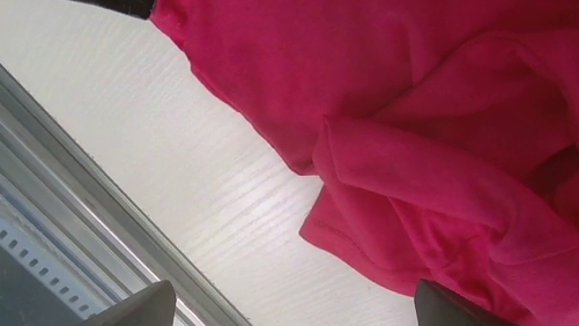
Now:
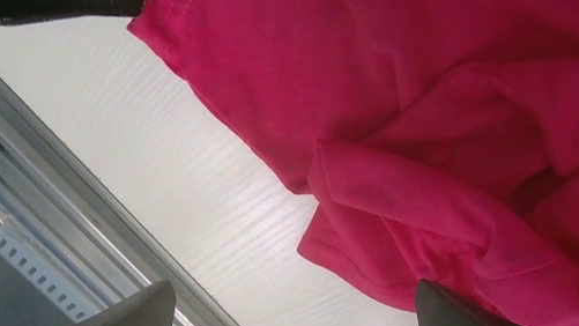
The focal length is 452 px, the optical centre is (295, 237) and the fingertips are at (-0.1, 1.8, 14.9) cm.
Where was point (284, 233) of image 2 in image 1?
[286, 215]
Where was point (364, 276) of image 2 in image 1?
[369, 261]
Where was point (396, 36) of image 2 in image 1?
[411, 3]
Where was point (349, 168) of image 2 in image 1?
[357, 146]
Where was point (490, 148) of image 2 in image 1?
[509, 124]
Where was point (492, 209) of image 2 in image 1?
[510, 190]
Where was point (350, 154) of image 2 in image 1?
[358, 131]
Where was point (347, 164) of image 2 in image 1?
[354, 142]
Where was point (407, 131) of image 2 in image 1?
[419, 106]
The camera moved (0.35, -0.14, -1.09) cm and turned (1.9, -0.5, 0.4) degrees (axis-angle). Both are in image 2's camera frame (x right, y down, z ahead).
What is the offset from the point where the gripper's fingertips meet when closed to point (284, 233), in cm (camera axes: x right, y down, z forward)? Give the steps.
Match in image 1: (286, 215)
Lens distortion: small
With the camera's turn undone = (286, 215) rotated by (-1.9, 0.5, -0.4) degrees = (290, 230)
Parallax in x = 290 - 284 = 6 px, too small to triangulate
Depth by eye ≈ 26.8 cm
Right of the camera = (x - centre x) * depth / focal length = (284 - 295) * 26.8 / 452 = -0.7 cm
Down from the camera = (y - centre y) * depth / focal length = (233 - 237) * 26.8 / 452 = -0.2 cm
Offset = (right, down, depth) - fingertips = (-0.7, -0.2, 26.8) - (-0.1, 1.8, 14.9) = (-0.6, -2.0, 11.9) cm
If I closed now, would that point be between the fingertips? no
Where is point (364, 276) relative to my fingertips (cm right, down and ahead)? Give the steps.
Match in image 1: (369, 261)
Lens distortion: small
With the camera's turn undone = (369, 261) rotated by (-1.9, 0.5, -0.4) degrees = (373, 276)
Parallax in x = 373 - 364 = 9 px, too small to triangulate
Depth by eye ≈ 25.1 cm
Right of the camera = (x - centre x) * depth / focal length = (364 - 295) * 25.1 / 452 = 3.8 cm
Down from the camera = (y - centre y) * depth / focal length = (276 - 237) * 25.1 / 452 = 2.2 cm
Offset = (right, down, depth) - fingertips = (3.8, 2.2, 25.1) - (-0.1, 1.8, 14.9) = (3.9, 0.4, 10.2) cm
If I closed now, would that point be between the fingertips? no
